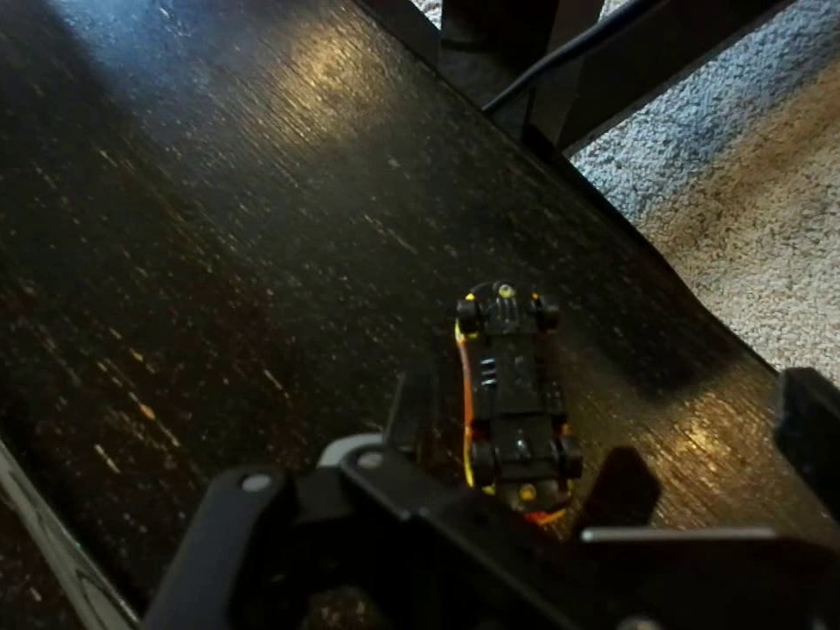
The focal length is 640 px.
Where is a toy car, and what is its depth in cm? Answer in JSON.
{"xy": [518, 394], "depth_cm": 18.1}
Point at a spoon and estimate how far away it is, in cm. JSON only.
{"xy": [17, 481], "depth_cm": 16.9}
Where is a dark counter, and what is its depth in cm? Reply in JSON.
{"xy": [211, 219], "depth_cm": 21.0}
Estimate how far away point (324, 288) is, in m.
0.206
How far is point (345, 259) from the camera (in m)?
0.211
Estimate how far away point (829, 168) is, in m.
0.772
